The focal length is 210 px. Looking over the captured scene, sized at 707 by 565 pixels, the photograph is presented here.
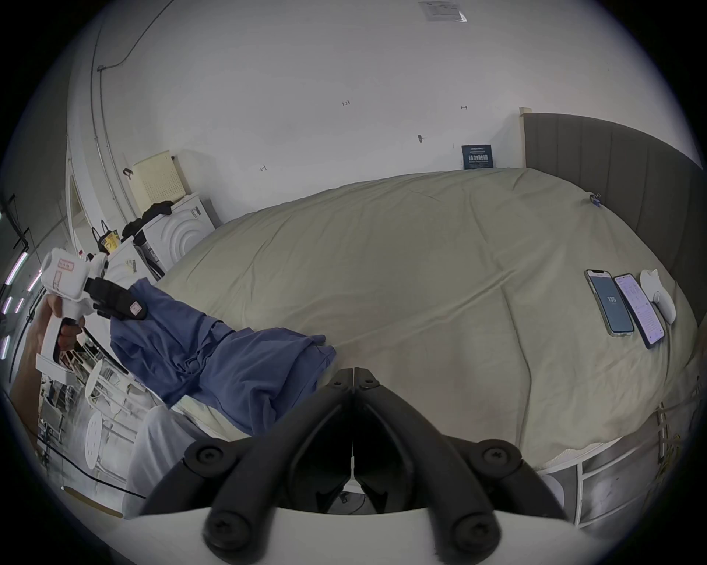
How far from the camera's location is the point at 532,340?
0.195 metres

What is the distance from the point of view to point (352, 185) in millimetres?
1014

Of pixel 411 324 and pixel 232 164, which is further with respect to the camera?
pixel 232 164

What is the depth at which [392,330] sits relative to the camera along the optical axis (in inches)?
10.86

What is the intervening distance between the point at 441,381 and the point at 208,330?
337mm

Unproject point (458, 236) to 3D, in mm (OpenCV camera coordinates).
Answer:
(222, -98, 399)

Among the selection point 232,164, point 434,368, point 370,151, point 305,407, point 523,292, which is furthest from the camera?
point 232,164

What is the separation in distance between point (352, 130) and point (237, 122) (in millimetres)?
787

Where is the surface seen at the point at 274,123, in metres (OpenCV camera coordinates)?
(-0.479, -0.963, 0.959)

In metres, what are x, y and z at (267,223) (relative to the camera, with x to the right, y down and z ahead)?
(-0.394, -0.272, 0.885)

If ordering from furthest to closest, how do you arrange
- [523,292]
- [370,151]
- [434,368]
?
1. [370,151]
2. [523,292]
3. [434,368]

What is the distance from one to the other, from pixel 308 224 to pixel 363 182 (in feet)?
1.630

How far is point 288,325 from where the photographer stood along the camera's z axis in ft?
1.108

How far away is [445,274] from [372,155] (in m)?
0.980

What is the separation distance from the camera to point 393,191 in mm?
749

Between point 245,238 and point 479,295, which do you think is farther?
point 245,238

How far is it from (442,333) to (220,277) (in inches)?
25.05

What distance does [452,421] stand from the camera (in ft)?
0.551

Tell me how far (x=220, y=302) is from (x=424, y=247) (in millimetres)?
500

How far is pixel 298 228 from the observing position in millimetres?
685

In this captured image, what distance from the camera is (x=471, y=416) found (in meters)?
0.164

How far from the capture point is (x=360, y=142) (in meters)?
0.981

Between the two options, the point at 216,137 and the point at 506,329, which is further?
the point at 216,137
